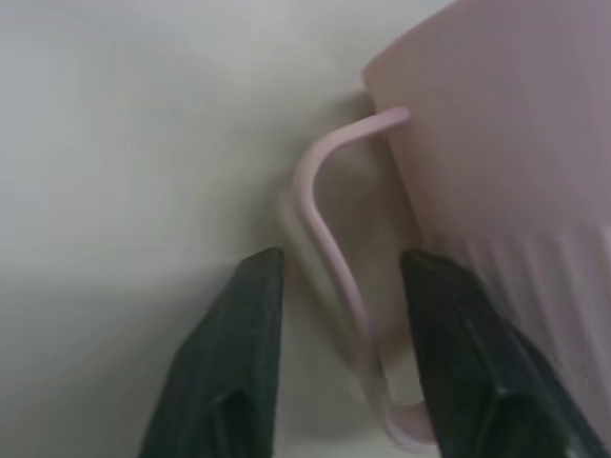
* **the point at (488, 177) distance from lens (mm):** 75
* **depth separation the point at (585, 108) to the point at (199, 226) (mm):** 31
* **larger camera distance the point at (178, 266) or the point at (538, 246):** point at (178, 266)
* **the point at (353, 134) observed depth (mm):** 92
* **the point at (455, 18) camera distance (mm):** 74
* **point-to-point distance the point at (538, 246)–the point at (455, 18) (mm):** 44
